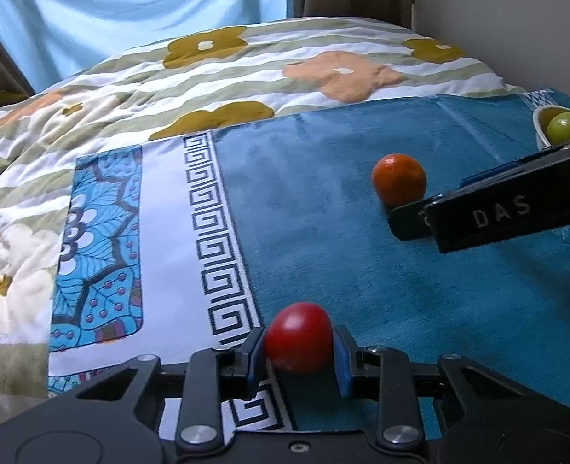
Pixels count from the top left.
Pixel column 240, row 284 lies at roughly 19 cm from the camera.
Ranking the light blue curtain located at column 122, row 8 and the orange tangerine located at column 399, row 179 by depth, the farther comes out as the light blue curtain.
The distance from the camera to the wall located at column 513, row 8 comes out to 75 cm.
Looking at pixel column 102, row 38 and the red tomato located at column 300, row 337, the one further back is pixel column 102, row 38.
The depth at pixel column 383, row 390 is 8 cm.
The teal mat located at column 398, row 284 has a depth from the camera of 18 cm.
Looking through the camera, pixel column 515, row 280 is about 18 cm away.
